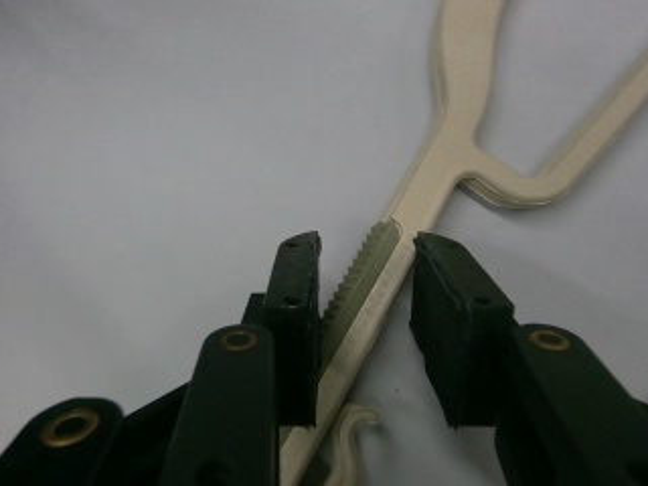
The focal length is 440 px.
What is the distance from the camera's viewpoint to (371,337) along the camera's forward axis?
0.108 metres

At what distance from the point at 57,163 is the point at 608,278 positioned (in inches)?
6.77

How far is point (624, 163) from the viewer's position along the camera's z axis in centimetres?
11.1

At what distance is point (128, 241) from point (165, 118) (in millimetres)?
45

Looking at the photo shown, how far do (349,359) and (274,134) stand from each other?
0.073 m

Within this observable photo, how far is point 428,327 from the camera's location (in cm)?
8.4

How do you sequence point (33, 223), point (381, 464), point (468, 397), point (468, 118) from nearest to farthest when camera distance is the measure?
1. point (468, 397)
2. point (381, 464)
3. point (468, 118)
4. point (33, 223)

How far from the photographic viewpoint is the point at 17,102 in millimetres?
169

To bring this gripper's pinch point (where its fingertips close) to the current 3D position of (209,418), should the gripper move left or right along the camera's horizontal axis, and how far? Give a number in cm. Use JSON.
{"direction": "left", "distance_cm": 2.5}

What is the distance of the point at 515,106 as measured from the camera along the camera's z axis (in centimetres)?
12.3

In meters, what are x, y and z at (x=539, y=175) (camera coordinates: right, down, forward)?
(0.056, -0.018, 0.113)

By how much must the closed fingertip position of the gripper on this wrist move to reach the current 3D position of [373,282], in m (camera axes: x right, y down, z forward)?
(0.002, 0.004, 0.000)

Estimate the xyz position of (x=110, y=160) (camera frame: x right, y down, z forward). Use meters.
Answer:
(-0.072, -0.028, 0.149)

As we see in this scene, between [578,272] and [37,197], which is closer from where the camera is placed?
[578,272]

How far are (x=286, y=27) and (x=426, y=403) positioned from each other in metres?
0.128

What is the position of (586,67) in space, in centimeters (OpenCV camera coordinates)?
(7.4, -4.9, 12.2)

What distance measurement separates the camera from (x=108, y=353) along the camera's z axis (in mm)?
125

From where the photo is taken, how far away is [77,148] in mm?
154

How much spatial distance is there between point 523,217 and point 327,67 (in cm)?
7.7

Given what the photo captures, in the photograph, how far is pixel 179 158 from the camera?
0.143 metres

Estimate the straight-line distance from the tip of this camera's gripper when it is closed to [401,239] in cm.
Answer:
1.2

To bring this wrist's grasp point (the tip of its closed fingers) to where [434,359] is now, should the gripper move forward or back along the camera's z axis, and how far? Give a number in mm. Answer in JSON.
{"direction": "back", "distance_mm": 30}

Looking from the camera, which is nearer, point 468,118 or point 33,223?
point 468,118

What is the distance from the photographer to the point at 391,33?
0.141 metres

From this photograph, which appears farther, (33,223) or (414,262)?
(33,223)

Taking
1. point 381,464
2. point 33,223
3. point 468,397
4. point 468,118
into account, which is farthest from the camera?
point 33,223
